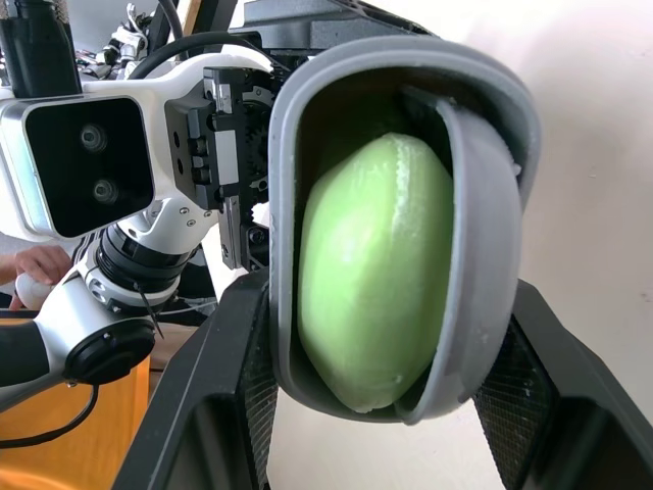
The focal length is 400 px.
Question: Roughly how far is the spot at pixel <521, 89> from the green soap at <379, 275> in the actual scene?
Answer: roughly 35mm

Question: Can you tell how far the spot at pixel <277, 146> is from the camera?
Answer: Depth: 61mm.

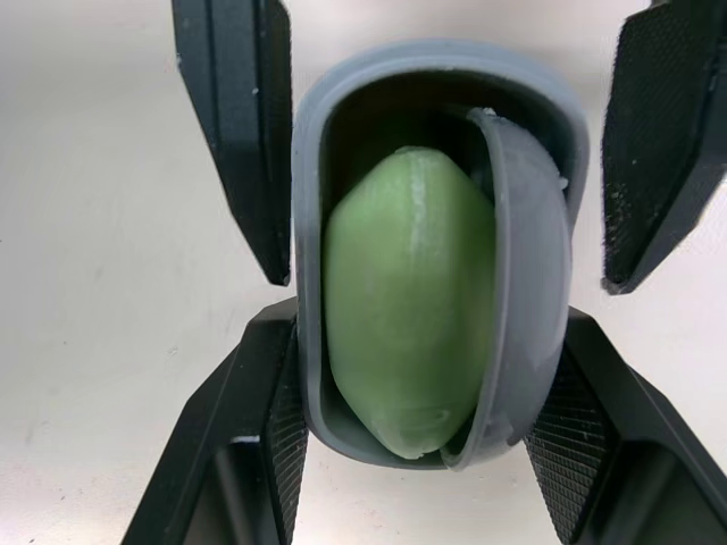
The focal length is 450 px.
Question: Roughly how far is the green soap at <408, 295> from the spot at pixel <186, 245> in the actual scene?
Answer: roughly 106mm

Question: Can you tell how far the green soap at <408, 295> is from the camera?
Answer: Depth: 55mm.

